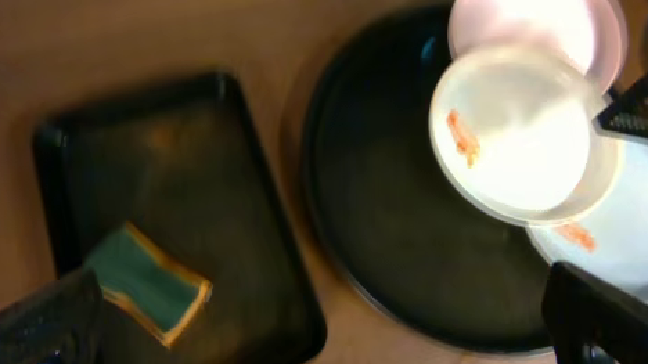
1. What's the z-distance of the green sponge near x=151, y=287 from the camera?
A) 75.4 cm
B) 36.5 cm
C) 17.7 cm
B
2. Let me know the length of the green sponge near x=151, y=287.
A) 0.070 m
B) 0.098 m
B
